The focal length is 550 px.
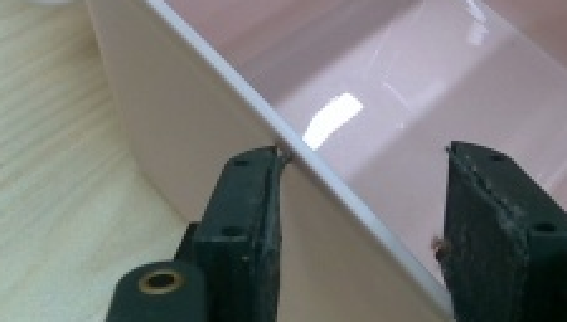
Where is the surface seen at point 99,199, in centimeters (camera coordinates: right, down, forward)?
(-7.3, 1.6, 22.5)

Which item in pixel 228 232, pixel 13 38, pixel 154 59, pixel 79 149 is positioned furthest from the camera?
pixel 13 38

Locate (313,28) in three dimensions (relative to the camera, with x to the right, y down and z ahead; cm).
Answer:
(1.5, -6.6, 27.1)

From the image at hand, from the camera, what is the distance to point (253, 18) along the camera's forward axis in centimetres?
24.5

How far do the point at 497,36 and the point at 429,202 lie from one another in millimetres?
109

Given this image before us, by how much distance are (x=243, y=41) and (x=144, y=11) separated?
0.133m

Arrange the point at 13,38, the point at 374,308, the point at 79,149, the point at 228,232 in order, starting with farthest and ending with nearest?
the point at 13,38
the point at 79,149
the point at 374,308
the point at 228,232

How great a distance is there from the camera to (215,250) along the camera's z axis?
0.073m

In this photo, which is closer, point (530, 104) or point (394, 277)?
point (394, 277)

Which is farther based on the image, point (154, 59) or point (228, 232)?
point (154, 59)

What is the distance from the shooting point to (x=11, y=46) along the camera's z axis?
0.254m

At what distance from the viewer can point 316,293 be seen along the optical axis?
0.152m

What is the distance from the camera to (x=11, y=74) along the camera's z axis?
24.7 centimetres

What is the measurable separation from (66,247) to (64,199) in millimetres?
20

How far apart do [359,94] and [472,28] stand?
0.261ft

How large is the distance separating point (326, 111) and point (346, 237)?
6.10 inches

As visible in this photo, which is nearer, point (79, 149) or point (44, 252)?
point (44, 252)

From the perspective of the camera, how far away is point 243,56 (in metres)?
0.254

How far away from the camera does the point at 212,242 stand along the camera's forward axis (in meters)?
0.073

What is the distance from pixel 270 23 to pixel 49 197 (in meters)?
0.122

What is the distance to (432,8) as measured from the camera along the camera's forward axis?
0.286 metres

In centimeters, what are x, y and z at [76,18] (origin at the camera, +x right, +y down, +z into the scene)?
(-9.8, -6.8, 26.6)

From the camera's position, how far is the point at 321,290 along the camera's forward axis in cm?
14.5
